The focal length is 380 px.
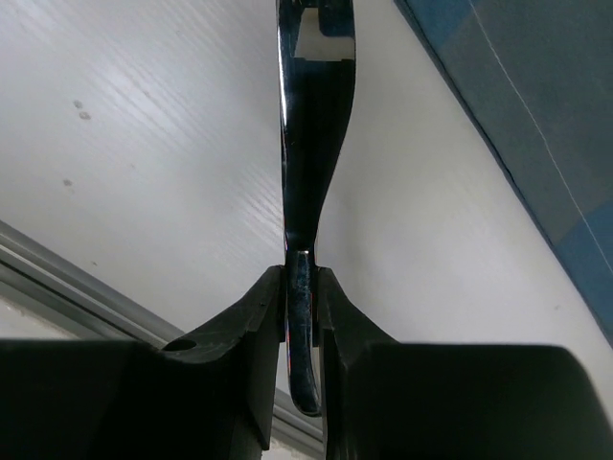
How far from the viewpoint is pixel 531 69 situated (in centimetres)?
16.9

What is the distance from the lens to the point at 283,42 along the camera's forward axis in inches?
4.10

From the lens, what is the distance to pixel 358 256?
22.4 cm

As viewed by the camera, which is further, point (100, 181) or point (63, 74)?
point (100, 181)

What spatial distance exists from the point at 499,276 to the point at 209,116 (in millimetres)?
198

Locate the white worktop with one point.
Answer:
(144,144)

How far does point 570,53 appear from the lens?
0.167 m

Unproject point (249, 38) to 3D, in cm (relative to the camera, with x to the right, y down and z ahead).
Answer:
(-2.8, -8.0, 15.9)

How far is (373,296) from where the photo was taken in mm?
242

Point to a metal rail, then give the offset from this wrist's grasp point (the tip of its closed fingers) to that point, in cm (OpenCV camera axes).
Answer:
(57, 278), offset (-14.6, 1.1, 7.1)

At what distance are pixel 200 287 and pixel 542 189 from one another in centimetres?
20.4

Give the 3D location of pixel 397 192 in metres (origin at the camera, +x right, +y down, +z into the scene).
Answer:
(0.044, -0.019, 0.202)

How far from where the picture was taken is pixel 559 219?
0.215 m

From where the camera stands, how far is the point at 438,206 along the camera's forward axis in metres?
0.208

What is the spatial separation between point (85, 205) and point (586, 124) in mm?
259

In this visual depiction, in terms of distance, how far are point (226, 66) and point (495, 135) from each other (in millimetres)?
132

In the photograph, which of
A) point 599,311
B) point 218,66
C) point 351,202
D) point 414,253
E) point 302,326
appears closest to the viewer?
point 302,326

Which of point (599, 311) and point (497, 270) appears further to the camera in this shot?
point (599, 311)

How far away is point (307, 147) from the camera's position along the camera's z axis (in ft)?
0.392
